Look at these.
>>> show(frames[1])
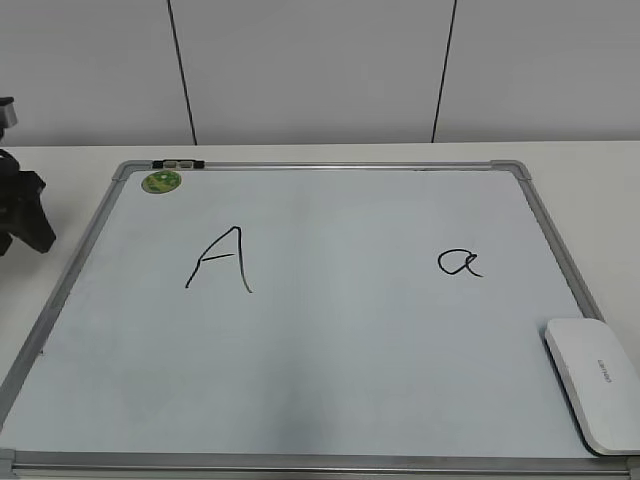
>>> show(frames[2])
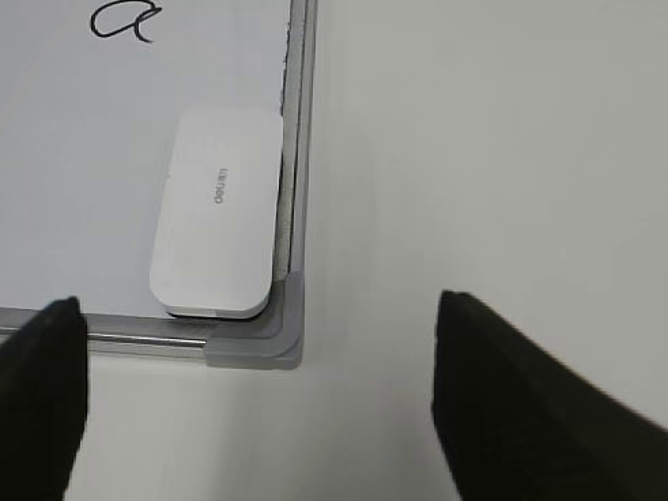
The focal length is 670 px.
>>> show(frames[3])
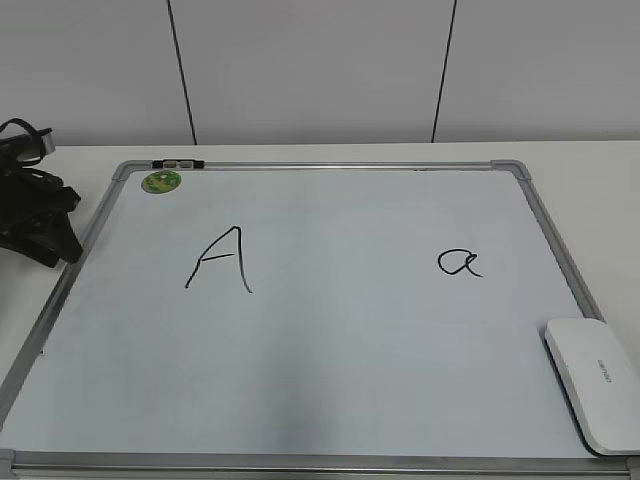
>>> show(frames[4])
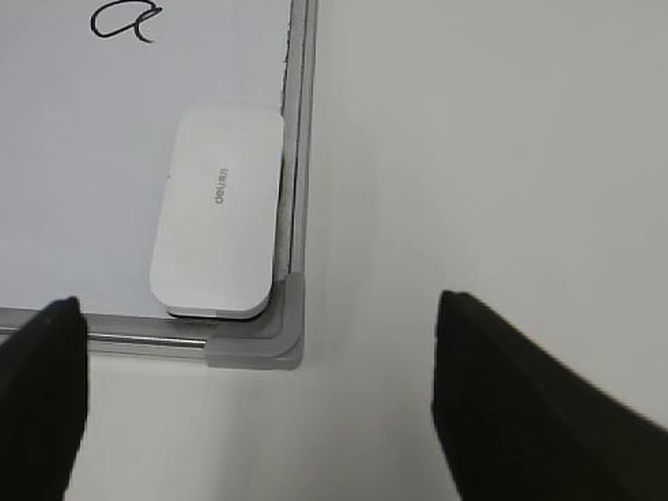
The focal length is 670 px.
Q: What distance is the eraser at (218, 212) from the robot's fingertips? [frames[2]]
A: 233 mm
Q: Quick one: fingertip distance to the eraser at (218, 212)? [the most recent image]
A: 232 mm
